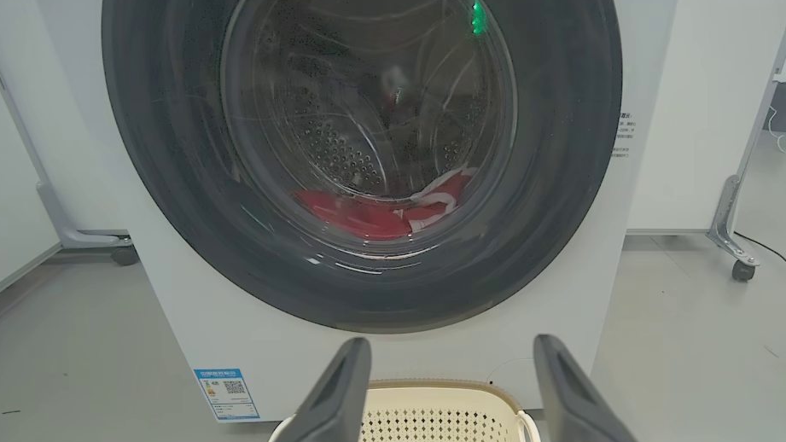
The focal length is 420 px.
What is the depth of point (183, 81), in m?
0.36
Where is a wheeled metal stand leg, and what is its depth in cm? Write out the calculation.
Pixel: (719, 235)
Edge pixels: (721, 194), (739, 281)
Size in the image = sqrt((739 - 721)^2 + (281 - 194)^2) = 89 px
Real size: about 23.1 cm
Depth = focal length * real size / size in the image = 420 * 23.1 / 89 = 109.0 cm
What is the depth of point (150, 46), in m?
0.33
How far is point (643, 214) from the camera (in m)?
1.07
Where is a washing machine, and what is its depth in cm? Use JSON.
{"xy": [366, 132], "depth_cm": 47.9}
